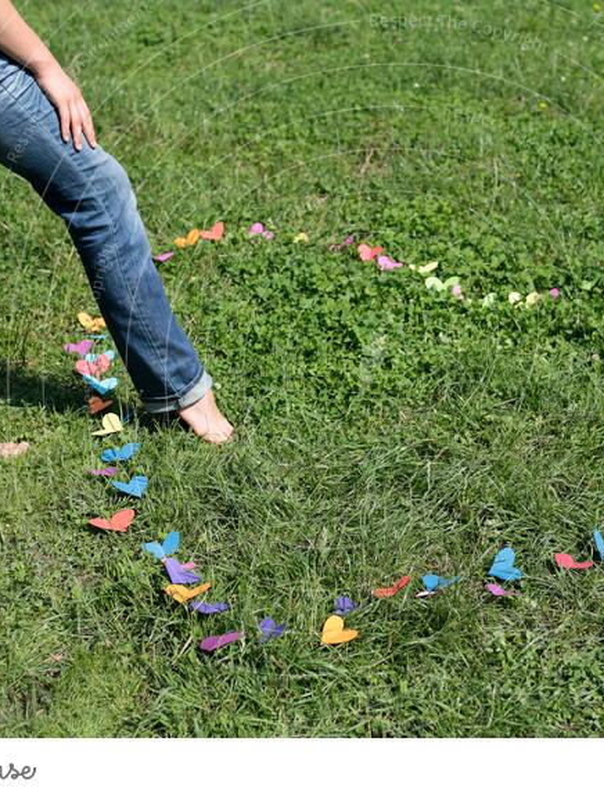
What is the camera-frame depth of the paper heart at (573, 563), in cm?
281.4
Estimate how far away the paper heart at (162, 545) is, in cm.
288.7
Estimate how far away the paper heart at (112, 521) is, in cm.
295.1
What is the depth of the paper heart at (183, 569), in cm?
279.3
